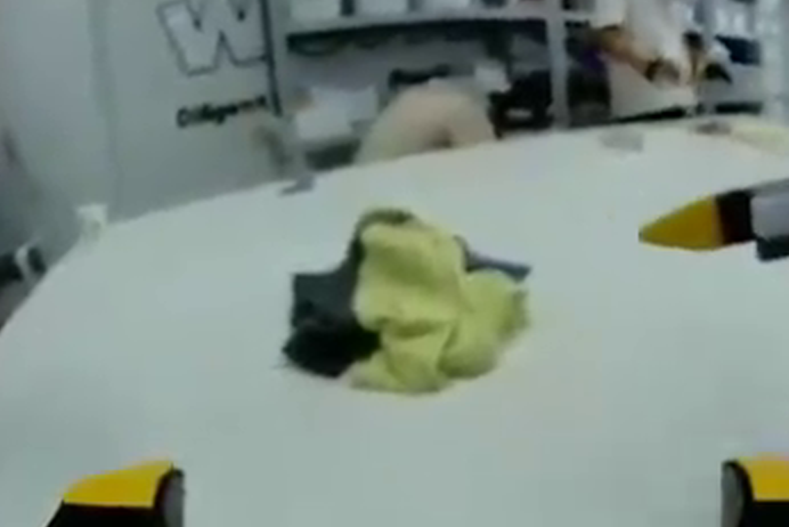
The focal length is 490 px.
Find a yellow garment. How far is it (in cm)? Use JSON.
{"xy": [441, 318], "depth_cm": 38.7}
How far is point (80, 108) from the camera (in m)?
1.88
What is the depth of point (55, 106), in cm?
180.3
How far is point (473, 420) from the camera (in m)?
0.32
